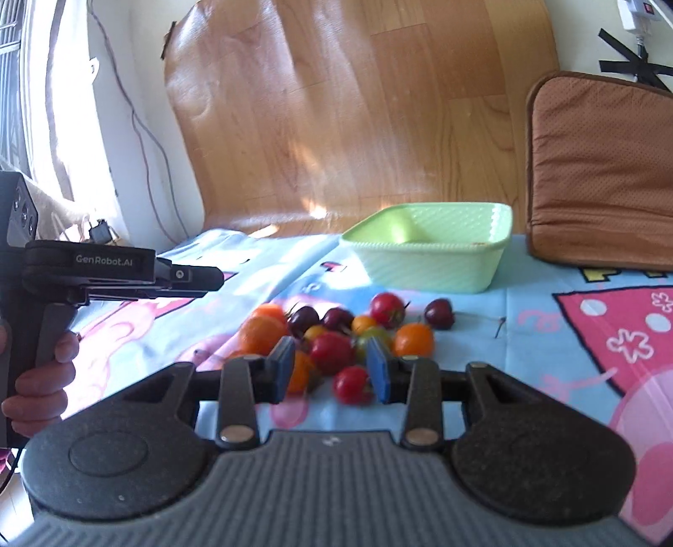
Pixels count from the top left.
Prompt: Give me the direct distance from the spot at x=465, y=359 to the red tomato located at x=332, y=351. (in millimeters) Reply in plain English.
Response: The distance of the spot at x=465, y=359 from the red tomato located at x=332, y=351 is about 94 millimetres.

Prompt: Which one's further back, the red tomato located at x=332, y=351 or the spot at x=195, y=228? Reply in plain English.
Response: Of the red tomato located at x=332, y=351 and the spot at x=195, y=228, the one with the larger depth is the spot at x=195, y=228.

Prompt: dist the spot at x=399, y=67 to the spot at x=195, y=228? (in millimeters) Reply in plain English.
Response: Measured point to point, the spot at x=399, y=67 and the spot at x=195, y=228 are 633 millimetres apart.

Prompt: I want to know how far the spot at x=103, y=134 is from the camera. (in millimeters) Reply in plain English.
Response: The range from the camera to the spot at x=103, y=134 is 592 millimetres.

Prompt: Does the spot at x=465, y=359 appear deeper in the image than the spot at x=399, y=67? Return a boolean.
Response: False

